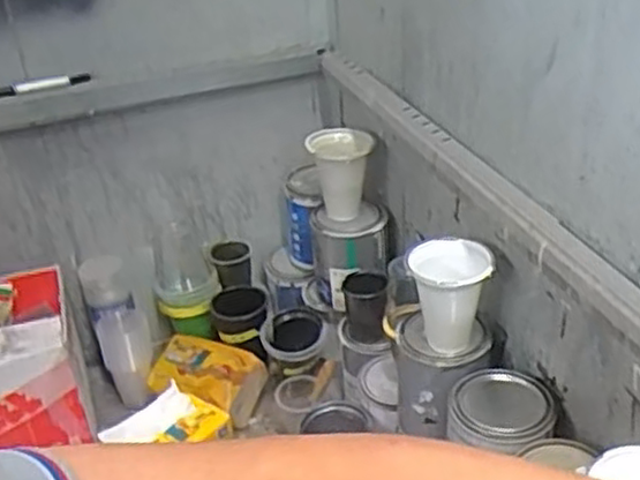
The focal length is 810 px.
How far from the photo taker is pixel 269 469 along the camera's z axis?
1.021 feet

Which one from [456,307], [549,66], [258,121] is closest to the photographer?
[549,66]

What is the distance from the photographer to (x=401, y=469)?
0.308 meters

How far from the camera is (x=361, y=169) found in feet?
3.700

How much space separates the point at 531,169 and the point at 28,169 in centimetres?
73.8

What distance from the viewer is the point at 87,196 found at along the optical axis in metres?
1.244

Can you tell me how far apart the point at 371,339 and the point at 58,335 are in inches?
16.76

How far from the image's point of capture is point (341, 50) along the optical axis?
116.5cm

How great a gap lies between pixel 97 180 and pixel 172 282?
0.608 feet

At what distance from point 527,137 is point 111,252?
72.0cm

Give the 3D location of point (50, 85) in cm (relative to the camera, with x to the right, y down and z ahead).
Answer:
(-36.7, -21.1, 116.2)

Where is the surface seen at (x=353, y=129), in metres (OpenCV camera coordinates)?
(0.049, -0.159, 1.175)

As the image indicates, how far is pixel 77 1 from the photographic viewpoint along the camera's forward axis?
1.102 m

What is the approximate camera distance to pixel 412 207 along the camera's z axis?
3.685ft

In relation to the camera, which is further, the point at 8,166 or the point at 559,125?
the point at 8,166

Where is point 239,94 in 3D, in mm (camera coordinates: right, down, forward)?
(-118, -215, 1225)

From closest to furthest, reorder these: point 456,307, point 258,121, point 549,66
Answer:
1. point 549,66
2. point 456,307
3. point 258,121

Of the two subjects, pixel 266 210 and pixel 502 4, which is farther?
pixel 266 210

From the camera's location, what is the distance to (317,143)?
1153mm

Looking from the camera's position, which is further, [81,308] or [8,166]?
[81,308]

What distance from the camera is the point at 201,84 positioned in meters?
1.204

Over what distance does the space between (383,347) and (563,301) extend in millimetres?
394

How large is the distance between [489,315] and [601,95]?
1.140ft
